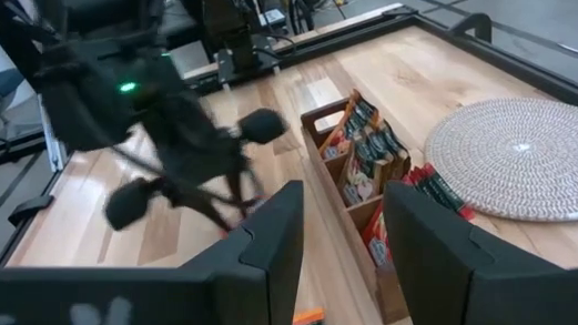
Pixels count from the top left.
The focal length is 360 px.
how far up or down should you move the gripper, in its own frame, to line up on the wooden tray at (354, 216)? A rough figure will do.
down: 13 cm
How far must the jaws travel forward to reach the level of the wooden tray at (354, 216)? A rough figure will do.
17 cm
